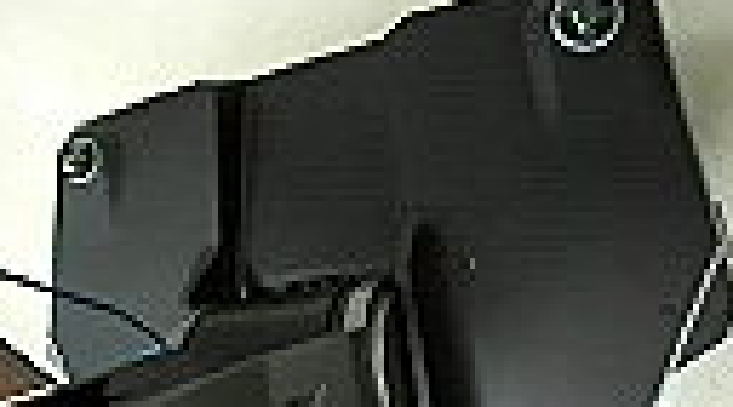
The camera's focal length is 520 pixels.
nearer item, pixel (329, 272) vs pixel (523, 25): Pixel (523, 25)
nearer item, pixel (306, 169) vs pixel (375, 20): Pixel (306, 169)
nearer item, pixel (380, 88) vs pixel (403, 323): Pixel (403, 323)
pixel (690, 174) depth (from camera): 14.0 inches
pixel (523, 25) ↔ pixel (329, 272) distance: 10.6 inches
